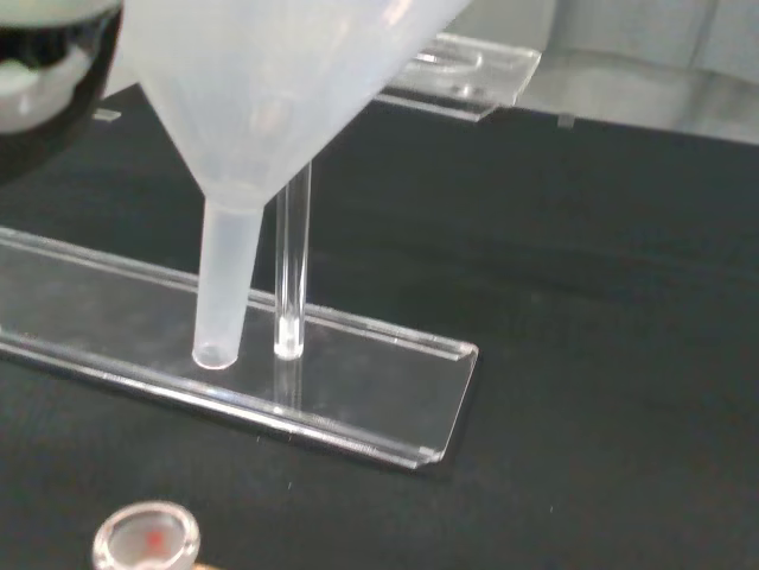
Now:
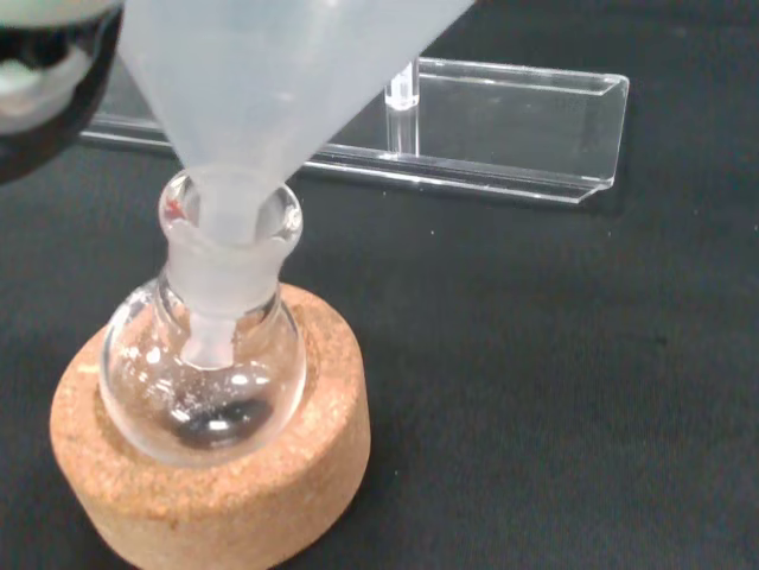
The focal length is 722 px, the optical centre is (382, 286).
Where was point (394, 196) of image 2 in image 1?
[265, 447]
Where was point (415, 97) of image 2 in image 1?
[300, 347]
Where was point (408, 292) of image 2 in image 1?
[257, 552]
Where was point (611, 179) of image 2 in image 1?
[442, 452]
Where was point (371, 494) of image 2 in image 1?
out of view
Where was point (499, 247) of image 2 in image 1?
[343, 510]
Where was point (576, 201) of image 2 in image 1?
[414, 467]
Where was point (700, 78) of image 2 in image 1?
[539, 349]
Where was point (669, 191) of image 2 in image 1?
[490, 464]
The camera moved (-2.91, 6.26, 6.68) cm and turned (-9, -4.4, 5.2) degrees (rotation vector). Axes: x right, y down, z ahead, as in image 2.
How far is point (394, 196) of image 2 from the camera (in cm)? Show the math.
In image 1: (265, 447)
Lens distortion: small
Corrected for the turn = (265, 447) rotated by (9, 4.4, -5.2) degrees = (333, 337)
Disparity in y = 337 - 196 = 141 px
Pixels from centre = 337 - 286 = 51 px
Depth = (focal length × move down - pixels from centre × move ahead) / disparity = (722 × 6.26 - 51 × 6.68) / 141 = (4519.72 - 340.68) / 141 = 4179.04 / 141 = 29.6 cm
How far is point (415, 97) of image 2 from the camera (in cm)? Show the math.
In image 1: (300, 347)
Lens distortion: small
Corrected for the turn = (300, 347) rotated by (9, 4.4, -5.2) degrees = (357, 238)
Disparity in y = 238 - 97 = 141 px
Pixels from centre = 238 - 286 = -48 px
Depth = (focal length × move down - pixels from centre × move ahead) / disparity = (722 × 6.26 - (-48) × 6.68) / 141 = (4519.72 - (-320.64)) / 141 = 4840.36 / 141 = 34.3 cm
